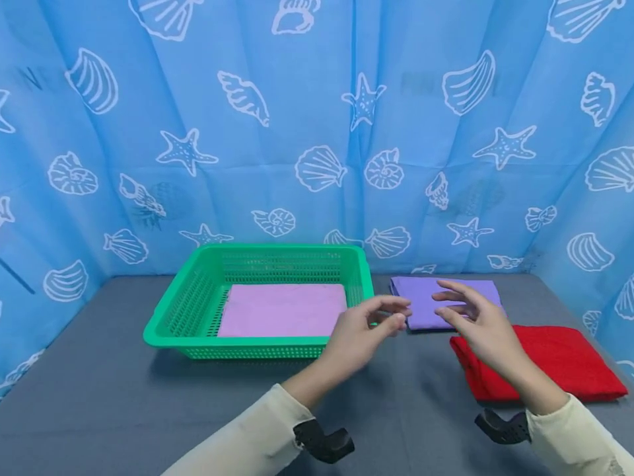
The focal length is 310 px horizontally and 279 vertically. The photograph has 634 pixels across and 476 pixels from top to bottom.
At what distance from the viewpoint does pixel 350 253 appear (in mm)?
666

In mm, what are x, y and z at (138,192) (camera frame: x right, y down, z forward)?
(-335, -95, 626)

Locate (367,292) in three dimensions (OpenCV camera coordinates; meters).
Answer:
(0.090, 0.108, 0.553)

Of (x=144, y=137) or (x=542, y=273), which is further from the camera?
(x=542, y=273)

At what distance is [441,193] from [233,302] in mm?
465

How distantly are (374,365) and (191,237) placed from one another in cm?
46.4

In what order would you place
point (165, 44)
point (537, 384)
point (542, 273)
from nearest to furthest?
point (537, 384), point (165, 44), point (542, 273)

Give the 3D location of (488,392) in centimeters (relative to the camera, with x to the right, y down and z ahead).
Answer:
(25.4, 25.3, 44.5)

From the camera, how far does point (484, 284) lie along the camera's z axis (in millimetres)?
656

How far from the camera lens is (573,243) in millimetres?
639

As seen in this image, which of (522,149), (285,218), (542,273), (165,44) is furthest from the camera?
(542,273)

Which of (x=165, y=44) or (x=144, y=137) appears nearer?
(x=165, y=44)

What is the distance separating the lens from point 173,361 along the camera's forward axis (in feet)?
1.87

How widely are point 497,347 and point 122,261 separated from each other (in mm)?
766

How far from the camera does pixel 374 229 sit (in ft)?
2.17

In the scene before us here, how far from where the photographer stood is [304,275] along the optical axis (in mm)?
716

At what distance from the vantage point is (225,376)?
1.761 feet

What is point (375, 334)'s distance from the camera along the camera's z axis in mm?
365

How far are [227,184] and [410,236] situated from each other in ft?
1.26

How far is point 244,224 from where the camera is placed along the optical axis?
661mm

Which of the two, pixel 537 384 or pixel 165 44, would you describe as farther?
pixel 165 44

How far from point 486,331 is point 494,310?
0.03 meters

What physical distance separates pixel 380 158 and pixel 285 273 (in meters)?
0.35
